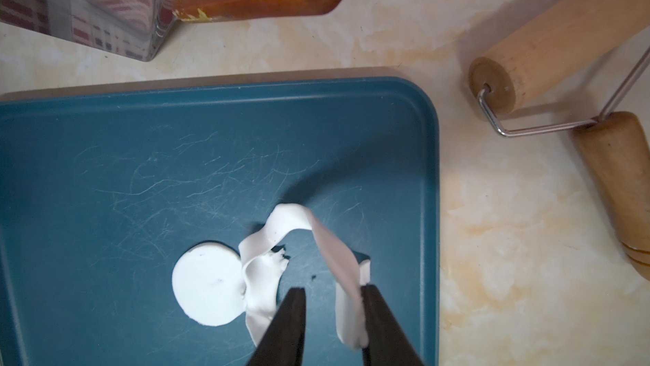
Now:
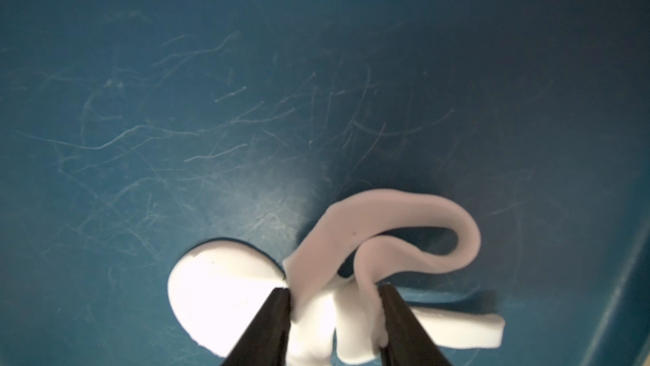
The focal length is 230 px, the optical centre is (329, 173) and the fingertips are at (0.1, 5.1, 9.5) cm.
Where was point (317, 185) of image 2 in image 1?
[257, 203]
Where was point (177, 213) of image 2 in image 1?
[181, 228]
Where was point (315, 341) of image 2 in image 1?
[261, 298]
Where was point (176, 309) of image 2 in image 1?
[176, 294]
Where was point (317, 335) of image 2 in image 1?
[263, 294]
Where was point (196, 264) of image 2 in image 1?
[190, 257]
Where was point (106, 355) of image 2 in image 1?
[122, 344]
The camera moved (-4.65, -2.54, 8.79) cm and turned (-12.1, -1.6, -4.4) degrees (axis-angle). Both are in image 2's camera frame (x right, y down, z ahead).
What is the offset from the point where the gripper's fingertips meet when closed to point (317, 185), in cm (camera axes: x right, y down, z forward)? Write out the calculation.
In image 1: (257, 203)
Lens distortion: small
With the camera's turn undone = (257, 203) rotated by (12.1, 1.6, 4.4) degrees = (264, 149)
Parallax in x = 264 - 317 = -53 px
Pixels from centre = 264 - 329 = -65 px
Depth = (focal length * move right - pixels from centre * move ahead) / parallax = (230 * (-4.65) - (-65) * 8.79) / (-53) = (-1069.5 - (-571.35)) / (-53) = -498.15 / (-53) = 9.4 cm
Right of the camera = (x - centre x) * depth / focal length = (317 - 329) * 9.4 / 230 = -0.5 cm
Down from the camera = (y - centre y) * depth / focal length = (185 - 173) * 9.4 / 230 = 0.5 cm
Offset = (right, down, depth) - fingertips = (-0.5, 0.5, 9.4) - (0.1, 5.1, 9.5) = (-0.6, -4.6, -0.1) cm
Between the fingers? no
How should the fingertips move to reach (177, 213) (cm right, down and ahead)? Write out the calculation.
In image 1: (181, 228)
Lens distortion: small
With the camera's turn undone = (181, 228) rotated by (12.1, 1.6, 4.4) degrees = (191, 167)
Parallax in y = 167 - 213 = -46 px
Pixels from centre = 167 - 173 = -6 px
Depth = (focal length * move down - pixels from centre * move ahead) / parallax = (230 * (-2.54) - (-6) * 8.79) / (-46) = (-584.2 - (-52.74)) / (-46) = -531.46 / (-46) = 11.6 cm
Right of the camera = (x - centre x) * depth / focal length = (177 - 329) * 11.6 / 230 = -7.7 cm
Down from the camera = (y - centre y) * depth / focal length = (213 - 173) * 11.6 / 230 = 2.0 cm
Offset = (right, down, depth) - fingertips = (-7.7, 2.0, 11.6) - (0.1, 5.1, 9.5) = (-7.8, -3.1, 2.1) cm
Between the fingers? no
